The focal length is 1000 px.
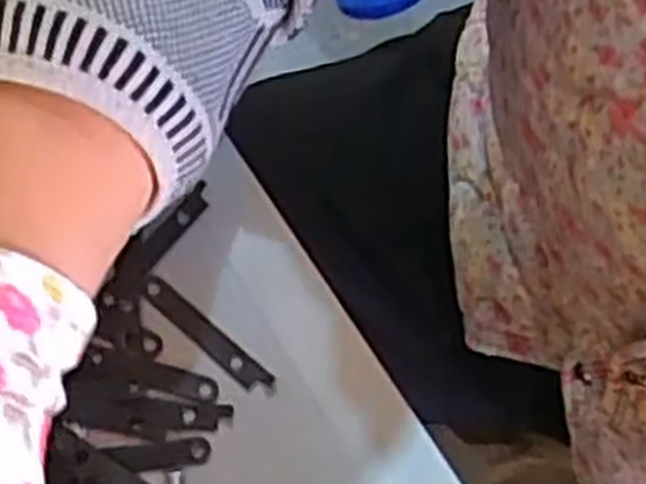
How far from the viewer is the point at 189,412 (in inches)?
12.30

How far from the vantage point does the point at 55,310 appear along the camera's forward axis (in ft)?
0.794

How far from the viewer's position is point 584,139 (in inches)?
11.97

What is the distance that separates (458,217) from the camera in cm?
46.4

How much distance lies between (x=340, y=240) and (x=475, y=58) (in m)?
0.110

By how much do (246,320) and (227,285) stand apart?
1.4cm

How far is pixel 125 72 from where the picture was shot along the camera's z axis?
26.5cm

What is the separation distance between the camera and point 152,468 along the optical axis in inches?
12.06

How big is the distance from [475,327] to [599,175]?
168 mm

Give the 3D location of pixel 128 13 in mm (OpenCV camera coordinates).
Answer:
(-52, -61, 270)

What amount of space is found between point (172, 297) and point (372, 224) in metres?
0.163

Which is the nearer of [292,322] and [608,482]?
[292,322]

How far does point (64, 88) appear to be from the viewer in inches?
10.23

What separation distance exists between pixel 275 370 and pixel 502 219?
0.170m

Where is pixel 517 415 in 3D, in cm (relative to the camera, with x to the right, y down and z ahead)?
(10.3, 9.1, 52.2)

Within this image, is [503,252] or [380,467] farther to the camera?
[503,252]

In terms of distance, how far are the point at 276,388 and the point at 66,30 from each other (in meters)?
0.127

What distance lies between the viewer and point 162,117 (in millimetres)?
273

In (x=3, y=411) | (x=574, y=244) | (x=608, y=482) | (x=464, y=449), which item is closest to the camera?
(x=3, y=411)

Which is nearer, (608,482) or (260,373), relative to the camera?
(260,373)

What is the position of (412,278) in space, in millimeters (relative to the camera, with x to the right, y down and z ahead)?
(43, 18, 478)

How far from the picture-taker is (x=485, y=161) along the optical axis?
464 millimetres

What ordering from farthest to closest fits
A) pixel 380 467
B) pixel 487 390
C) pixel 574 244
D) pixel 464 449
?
pixel 464 449, pixel 487 390, pixel 574 244, pixel 380 467
